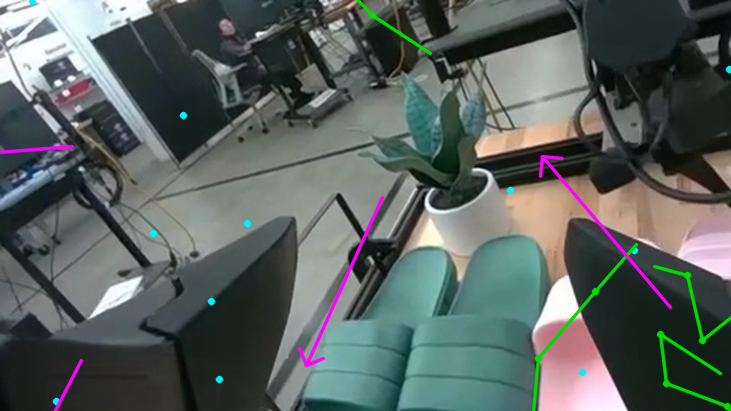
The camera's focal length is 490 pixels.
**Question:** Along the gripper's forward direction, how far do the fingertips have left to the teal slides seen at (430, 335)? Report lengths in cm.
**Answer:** 21.9

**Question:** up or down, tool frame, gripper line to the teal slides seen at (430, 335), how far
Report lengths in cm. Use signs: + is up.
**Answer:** -21.5

